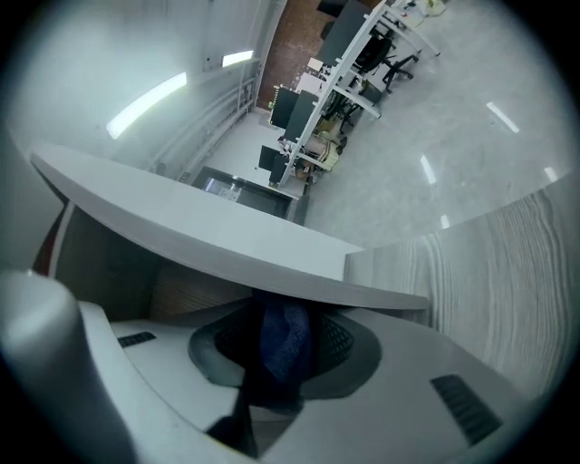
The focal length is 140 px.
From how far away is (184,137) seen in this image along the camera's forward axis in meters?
1.84

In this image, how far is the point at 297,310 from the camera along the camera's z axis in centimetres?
8.9

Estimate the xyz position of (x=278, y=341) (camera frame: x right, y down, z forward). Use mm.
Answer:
(-8, 80, 82)

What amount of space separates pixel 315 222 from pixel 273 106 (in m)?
1.84

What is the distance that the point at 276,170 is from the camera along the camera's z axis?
101.21 inches

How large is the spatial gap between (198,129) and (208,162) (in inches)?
30.37

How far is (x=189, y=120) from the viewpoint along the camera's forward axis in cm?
173.5

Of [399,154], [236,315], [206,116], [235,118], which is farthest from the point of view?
[235,118]

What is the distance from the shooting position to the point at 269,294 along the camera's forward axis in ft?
0.32

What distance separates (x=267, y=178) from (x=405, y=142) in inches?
101.70

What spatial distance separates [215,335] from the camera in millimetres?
50

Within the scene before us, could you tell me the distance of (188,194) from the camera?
175 mm

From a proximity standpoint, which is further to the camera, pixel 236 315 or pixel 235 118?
pixel 235 118

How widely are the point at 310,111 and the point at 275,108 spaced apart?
505 millimetres

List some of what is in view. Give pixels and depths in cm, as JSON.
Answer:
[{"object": "dark blue cloth", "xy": [282, 343], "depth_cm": 8.0}]

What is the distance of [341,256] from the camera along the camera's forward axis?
226mm

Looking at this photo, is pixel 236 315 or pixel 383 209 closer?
pixel 236 315

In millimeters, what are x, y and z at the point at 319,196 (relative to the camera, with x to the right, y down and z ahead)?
(525, -592, 2310)
